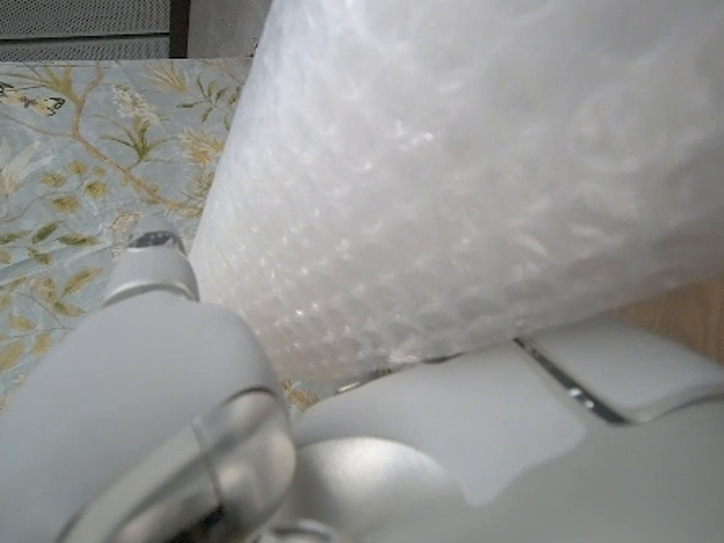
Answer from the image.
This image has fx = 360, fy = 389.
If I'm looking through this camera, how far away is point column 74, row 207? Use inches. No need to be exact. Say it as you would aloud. twenty-one inches
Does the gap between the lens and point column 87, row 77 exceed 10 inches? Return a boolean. true
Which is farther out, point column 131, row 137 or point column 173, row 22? point column 173, row 22
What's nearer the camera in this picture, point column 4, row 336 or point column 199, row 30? point column 4, row 336
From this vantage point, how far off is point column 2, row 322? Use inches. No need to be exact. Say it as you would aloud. seventeen inches
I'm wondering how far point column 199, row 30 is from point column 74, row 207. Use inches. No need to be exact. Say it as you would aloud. fifty inches
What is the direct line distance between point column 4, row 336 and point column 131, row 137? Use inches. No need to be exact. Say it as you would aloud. fifteen inches
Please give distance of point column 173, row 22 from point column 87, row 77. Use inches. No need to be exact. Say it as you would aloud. forty inches
